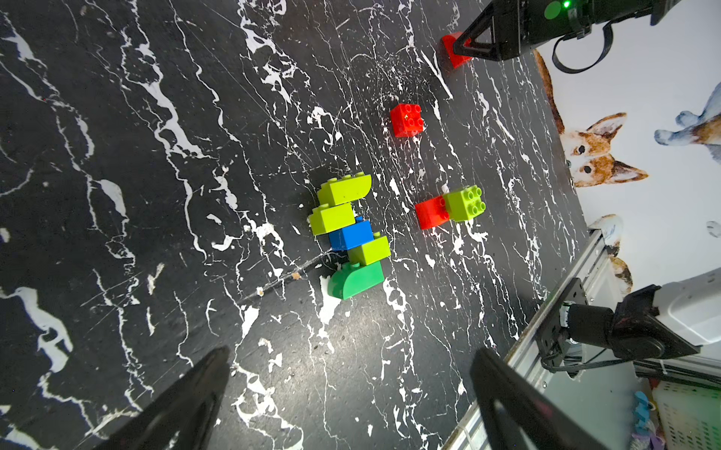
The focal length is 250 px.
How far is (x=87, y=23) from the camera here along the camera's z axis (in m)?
0.18

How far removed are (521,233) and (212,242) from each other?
0.46 metres

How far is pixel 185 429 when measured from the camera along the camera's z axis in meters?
0.07

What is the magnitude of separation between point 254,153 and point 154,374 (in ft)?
0.56

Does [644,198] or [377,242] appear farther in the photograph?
[644,198]

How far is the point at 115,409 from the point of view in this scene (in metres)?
0.16

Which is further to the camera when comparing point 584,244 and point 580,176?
point 580,176

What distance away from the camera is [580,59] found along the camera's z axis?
1.767ft

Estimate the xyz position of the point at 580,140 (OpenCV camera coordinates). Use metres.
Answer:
(0.538, -0.177, 0.591)

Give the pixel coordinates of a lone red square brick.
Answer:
(406, 119)

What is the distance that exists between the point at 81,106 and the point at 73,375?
164 mm

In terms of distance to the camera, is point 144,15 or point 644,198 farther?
point 644,198

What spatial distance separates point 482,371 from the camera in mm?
93

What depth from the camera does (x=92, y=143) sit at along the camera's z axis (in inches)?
6.73

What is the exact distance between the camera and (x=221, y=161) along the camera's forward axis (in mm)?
210

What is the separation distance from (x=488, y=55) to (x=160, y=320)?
0.44 metres

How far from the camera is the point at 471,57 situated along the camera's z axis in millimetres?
391

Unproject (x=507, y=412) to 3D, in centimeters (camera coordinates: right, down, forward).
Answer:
(5.0, 5.8, 8.0)
